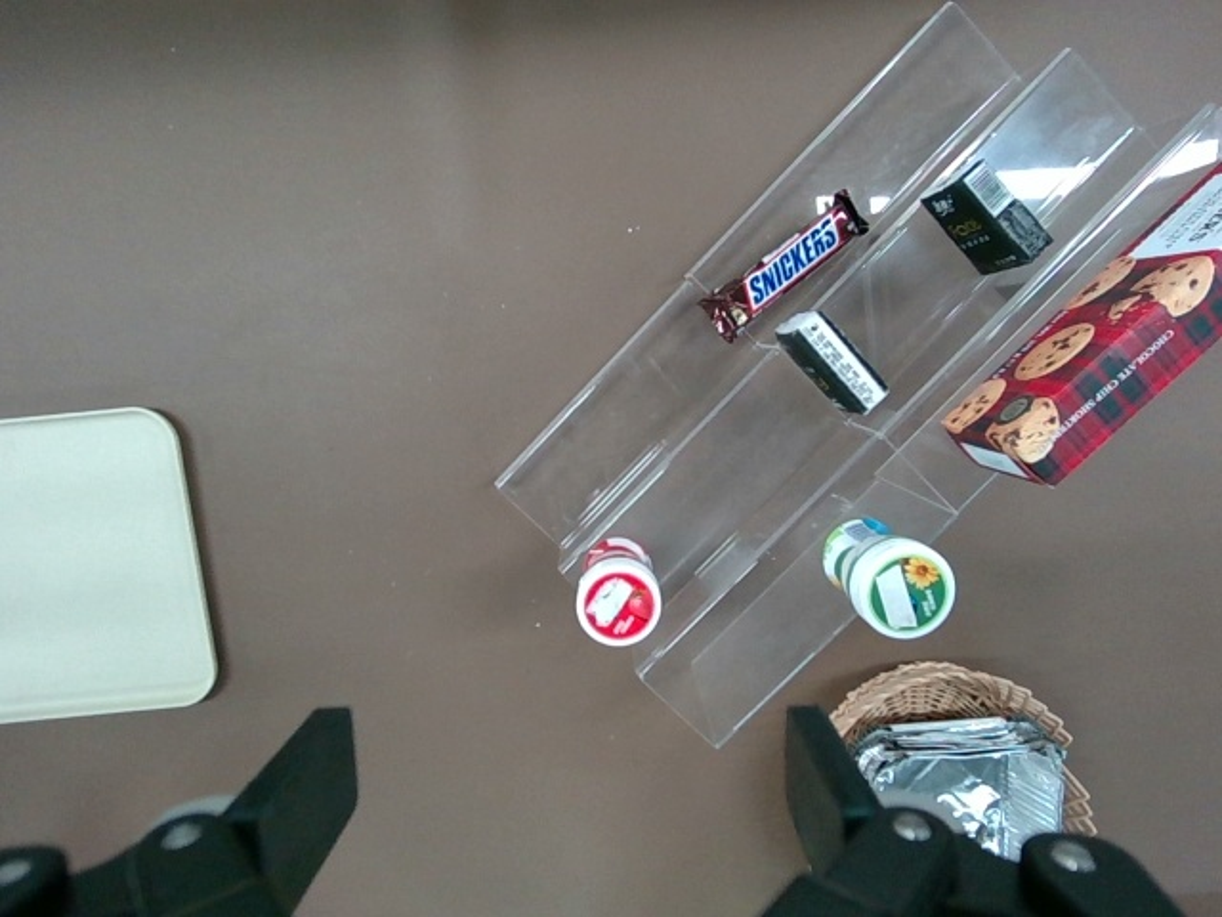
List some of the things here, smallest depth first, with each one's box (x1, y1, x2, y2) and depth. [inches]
- white green-lidded bottle: [823, 518, 957, 640]; 14.9 in
- white red-lidded bottle: [577, 537, 663, 648]; 17.0 in
- small black box: [922, 160, 1052, 275]; 18.1 in
- chocolate candy bar: [701, 191, 869, 342]; 20.7 in
- clear plastic tray: [498, 6, 1174, 745]; 24.4 in
- wicker basket: [831, 663, 1096, 837]; 24.6 in

